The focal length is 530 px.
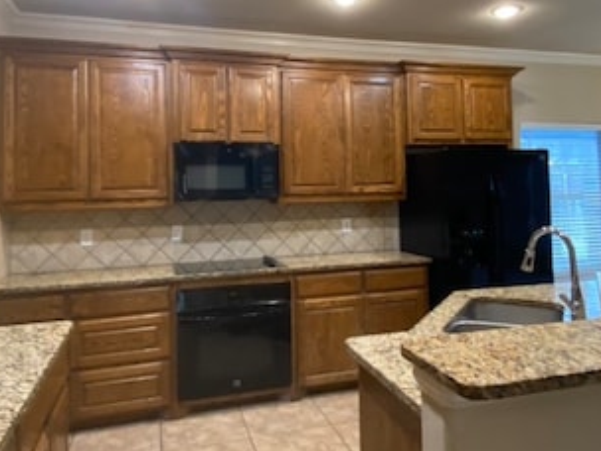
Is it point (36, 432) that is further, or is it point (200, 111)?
point (200, 111)

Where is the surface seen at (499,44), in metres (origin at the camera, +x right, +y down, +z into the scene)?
(1.73, -1.58, 4.38)

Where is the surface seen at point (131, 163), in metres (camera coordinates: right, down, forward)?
(-1.09, -0.43, 3.49)

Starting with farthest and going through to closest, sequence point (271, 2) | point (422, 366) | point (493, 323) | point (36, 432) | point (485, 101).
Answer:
point (485, 101) > point (271, 2) > point (493, 323) > point (36, 432) > point (422, 366)

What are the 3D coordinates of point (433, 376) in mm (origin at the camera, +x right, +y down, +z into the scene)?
(273, 298, 1094)

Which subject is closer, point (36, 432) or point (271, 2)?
point (36, 432)

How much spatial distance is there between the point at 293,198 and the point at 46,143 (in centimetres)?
165

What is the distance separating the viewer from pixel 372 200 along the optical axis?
4.06 m

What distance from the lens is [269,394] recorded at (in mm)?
3665

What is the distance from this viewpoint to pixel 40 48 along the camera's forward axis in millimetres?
3261

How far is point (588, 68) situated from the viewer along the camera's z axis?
4824mm

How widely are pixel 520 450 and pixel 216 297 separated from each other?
2.48 m

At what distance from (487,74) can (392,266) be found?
69.6 inches

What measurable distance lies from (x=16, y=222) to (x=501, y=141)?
3.64m

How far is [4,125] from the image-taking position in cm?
327

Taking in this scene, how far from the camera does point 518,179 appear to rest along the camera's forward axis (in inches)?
149

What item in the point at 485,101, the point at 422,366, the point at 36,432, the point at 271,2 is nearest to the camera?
the point at 422,366

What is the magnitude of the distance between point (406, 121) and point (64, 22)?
255cm

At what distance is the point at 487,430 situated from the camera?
1133 millimetres

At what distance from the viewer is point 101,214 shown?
3772mm

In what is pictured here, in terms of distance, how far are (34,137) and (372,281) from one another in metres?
2.40

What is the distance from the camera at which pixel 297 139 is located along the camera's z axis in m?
3.81

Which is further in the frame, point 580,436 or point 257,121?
point 257,121
